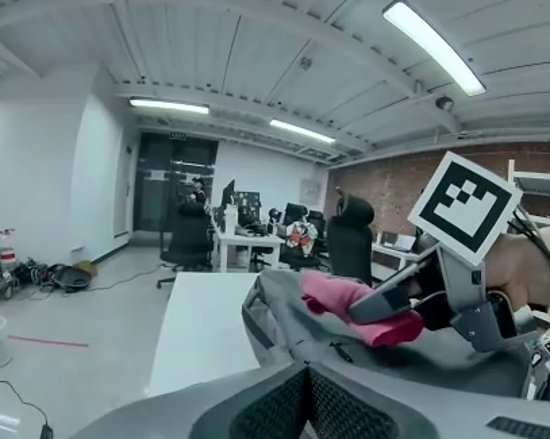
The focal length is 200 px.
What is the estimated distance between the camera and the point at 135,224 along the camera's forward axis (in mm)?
4648

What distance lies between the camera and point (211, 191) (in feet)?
16.260

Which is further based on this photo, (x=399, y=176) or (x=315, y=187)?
(x=315, y=187)

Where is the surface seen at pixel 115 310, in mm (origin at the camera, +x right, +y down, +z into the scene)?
(-1577, 786, 1633)

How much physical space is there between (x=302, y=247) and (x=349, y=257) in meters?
1.802

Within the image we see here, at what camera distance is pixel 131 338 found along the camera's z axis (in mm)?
1279

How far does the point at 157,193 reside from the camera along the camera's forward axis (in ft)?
15.617

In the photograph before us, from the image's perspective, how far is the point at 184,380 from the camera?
0.712 ft

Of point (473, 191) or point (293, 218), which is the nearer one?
point (473, 191)

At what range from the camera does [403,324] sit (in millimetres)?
159

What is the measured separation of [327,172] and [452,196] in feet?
18.789

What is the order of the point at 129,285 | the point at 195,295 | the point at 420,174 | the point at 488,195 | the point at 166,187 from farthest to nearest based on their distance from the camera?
the point at 166,187 → the point at 420,174 → the point at 129,285 → the point at 195,295 → the point at 488,195

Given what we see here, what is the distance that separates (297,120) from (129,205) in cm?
400.6

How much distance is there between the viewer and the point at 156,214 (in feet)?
15.657

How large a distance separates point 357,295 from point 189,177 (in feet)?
17.356

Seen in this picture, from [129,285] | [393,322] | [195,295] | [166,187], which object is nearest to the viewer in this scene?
[393,322]

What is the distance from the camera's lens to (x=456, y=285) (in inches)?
4.36

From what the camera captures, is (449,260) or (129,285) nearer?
(449,260)

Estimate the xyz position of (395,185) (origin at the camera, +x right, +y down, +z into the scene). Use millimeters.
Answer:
(2245, -721, 3547)

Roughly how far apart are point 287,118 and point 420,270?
4.024m

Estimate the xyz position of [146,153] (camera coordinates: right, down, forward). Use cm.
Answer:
(-303.6, -165.0, 461.7)

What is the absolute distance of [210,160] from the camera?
5014 mm

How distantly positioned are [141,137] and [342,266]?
5.534 m
